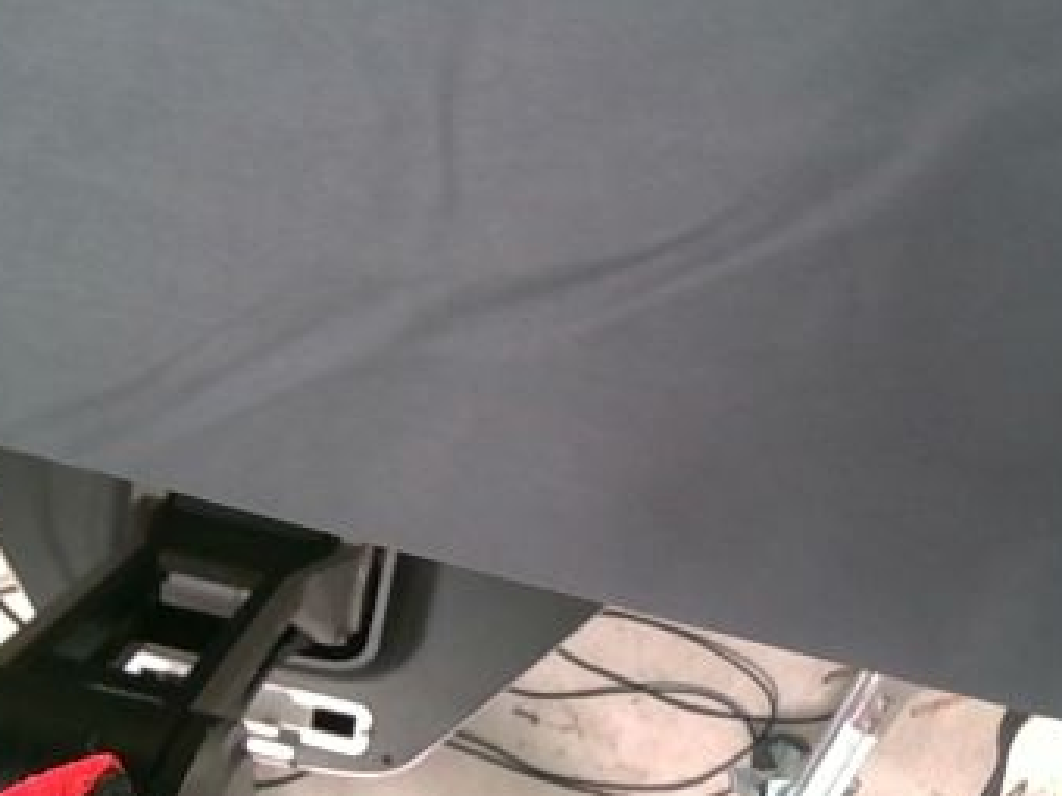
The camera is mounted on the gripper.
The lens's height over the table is 217mm.
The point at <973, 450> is 0mm above the table.
